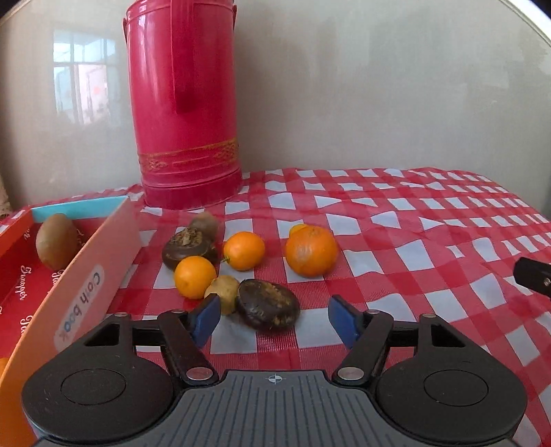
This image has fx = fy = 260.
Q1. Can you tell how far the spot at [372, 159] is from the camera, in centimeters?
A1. 45.5 cm

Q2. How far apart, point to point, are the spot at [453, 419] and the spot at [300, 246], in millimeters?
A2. 163 mm

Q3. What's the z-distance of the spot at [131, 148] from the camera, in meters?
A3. 0.400 m

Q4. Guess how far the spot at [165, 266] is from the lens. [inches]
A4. 8.5 in

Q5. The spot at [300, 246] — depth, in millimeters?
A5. 193 mm

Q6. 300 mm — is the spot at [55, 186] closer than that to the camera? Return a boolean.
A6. False

